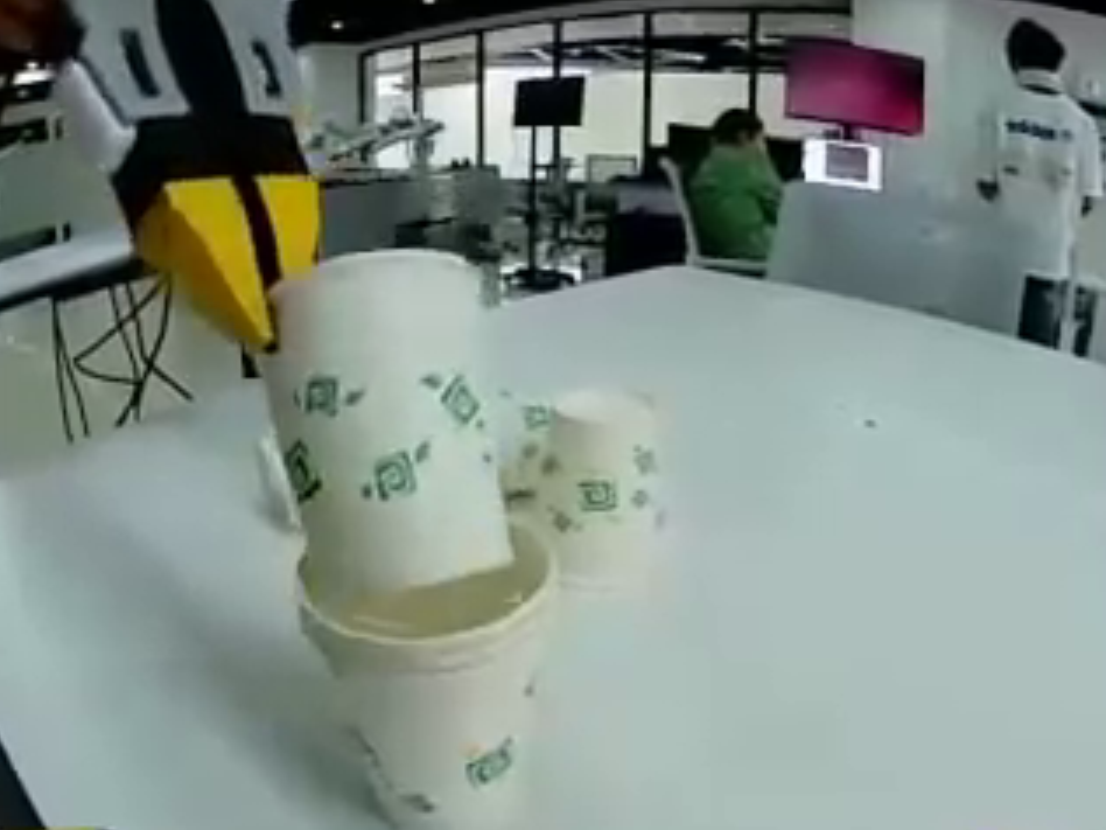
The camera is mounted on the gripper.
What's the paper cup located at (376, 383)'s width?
57 millimeters
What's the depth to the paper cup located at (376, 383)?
178 millimeters
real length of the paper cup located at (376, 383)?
87 millimeters
